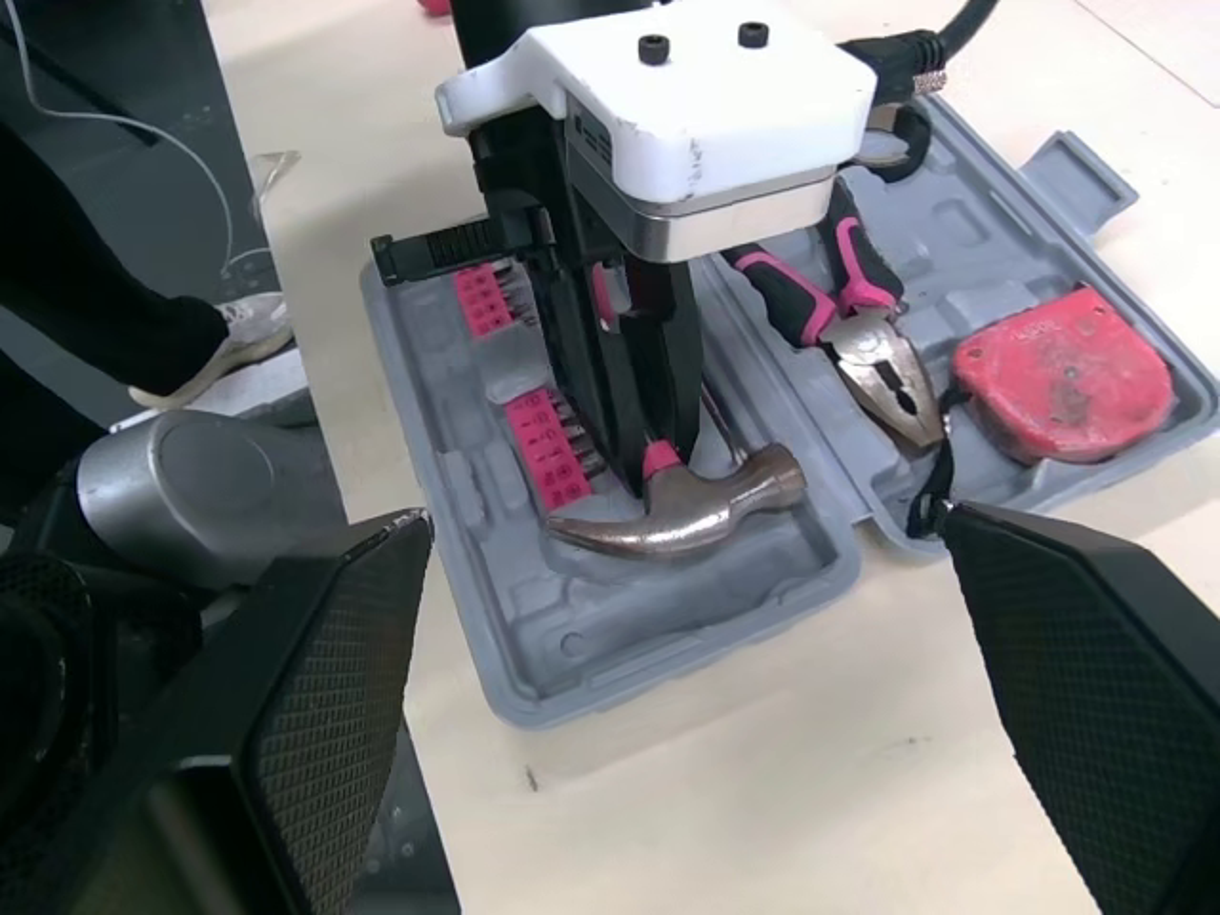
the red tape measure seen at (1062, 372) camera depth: 23.8 centimeters
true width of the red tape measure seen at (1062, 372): 5.8 centimeters
